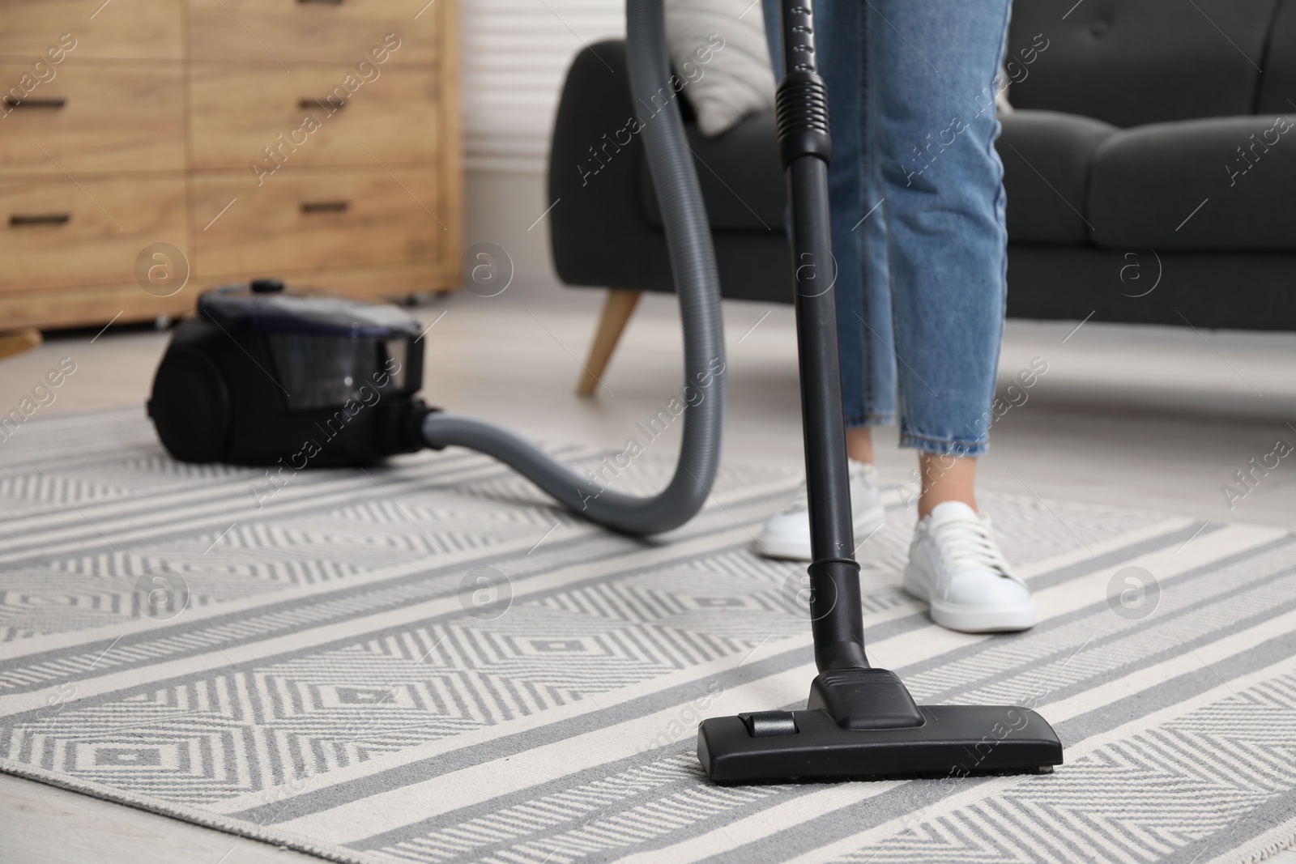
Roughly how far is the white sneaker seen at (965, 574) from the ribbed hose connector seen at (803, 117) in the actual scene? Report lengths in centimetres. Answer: 46.2 centimetres
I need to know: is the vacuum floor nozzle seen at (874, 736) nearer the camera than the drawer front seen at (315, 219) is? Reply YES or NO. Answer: YES
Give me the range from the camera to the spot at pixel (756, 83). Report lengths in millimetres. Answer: 3123 millimetres
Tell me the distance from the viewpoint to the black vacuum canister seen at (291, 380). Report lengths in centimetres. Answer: 250.6 centimetres
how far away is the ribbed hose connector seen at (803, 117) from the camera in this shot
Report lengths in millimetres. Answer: 1724 millimetres
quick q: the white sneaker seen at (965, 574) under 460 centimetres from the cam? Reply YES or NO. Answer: YES
